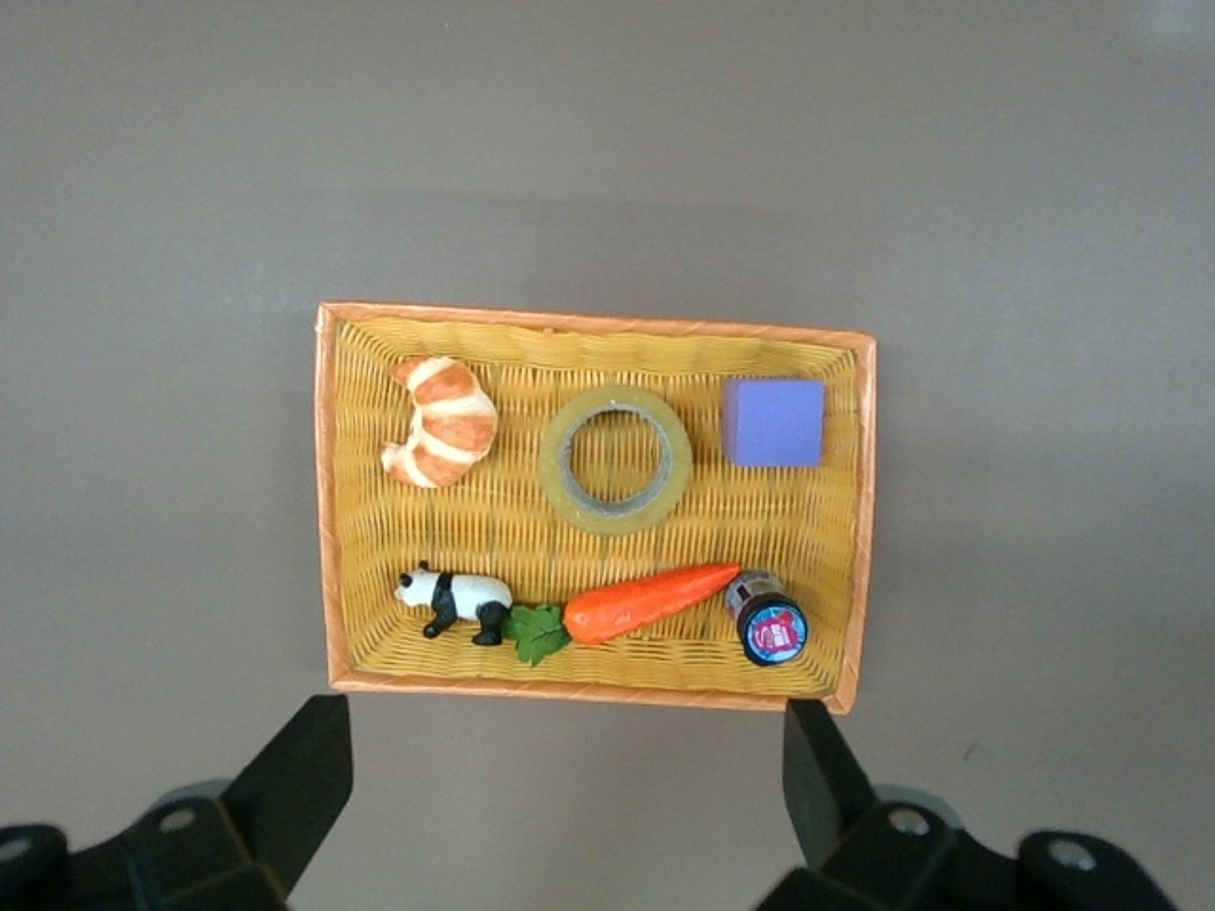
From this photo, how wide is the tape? 109 millimetres
